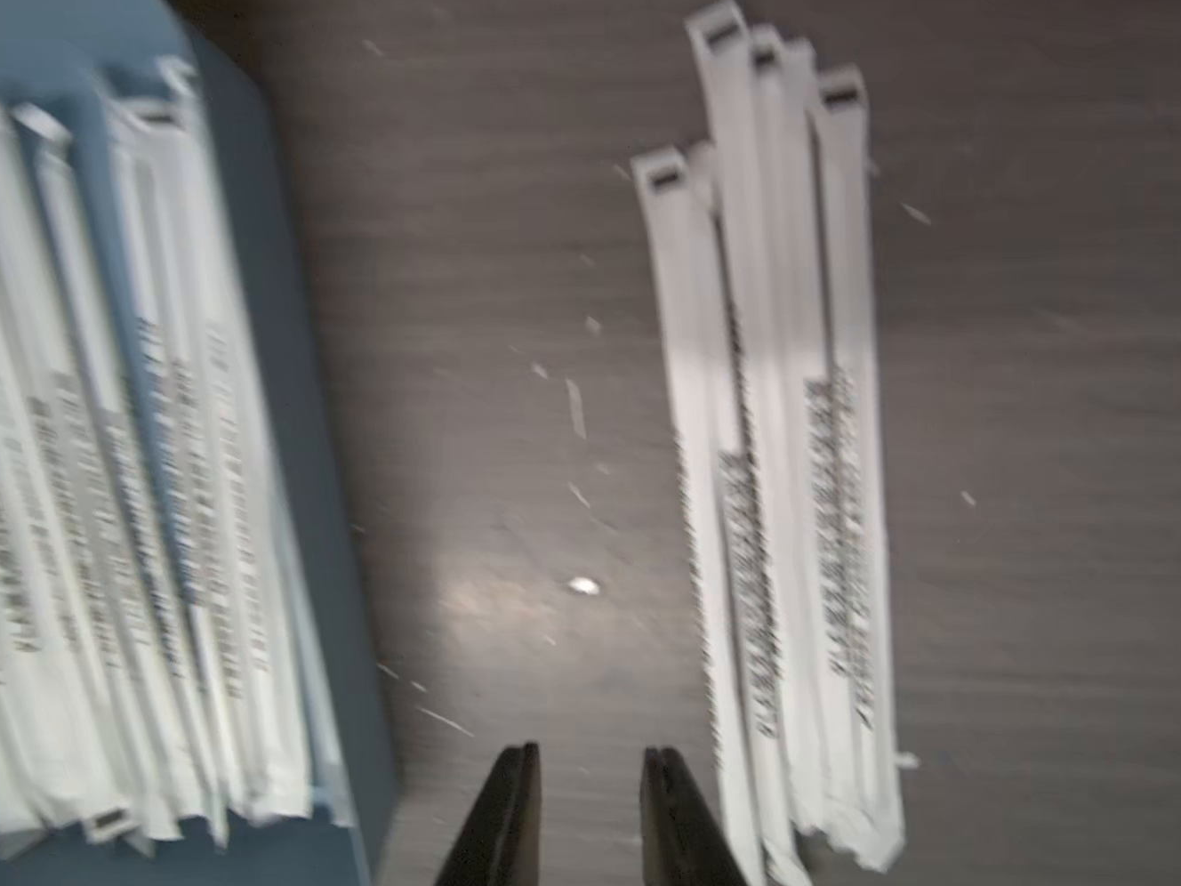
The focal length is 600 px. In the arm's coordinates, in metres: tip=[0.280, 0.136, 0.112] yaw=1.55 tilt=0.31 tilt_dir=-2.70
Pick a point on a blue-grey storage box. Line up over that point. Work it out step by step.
Blue-grey storage box: pixel (6, 28)
Spot straight below the gripper: (657, 535)
Offset right in the image ≈ -0.164 m
Offset up in the image ≈ 0.132 m
Image right, in the arm's axes = (cos(yaw), sin(yaw)) = (cos(1.55), sin(1.55)) = (0.021, 1.000)
Image up, in the arm's axes = (-sin(yaw), cos(yaw)) = (-1.000, 0.021)
Move = offset right × image right + offset up × image up = -0.164 × (0.021, 1.000) + 0.132 × (-1.000, 0.021) = (-0.135, -0.161) m
New position = tip + move = (0.280, 0.136) + (-0.135, -0.161) = (0.145, -0.025) m
Length of the move = √((-0.135)² + (-0.161)²) = 0.210 m
Lined up to begin with (within 0.02 m)? 0.210 ≥ 0.02, so no
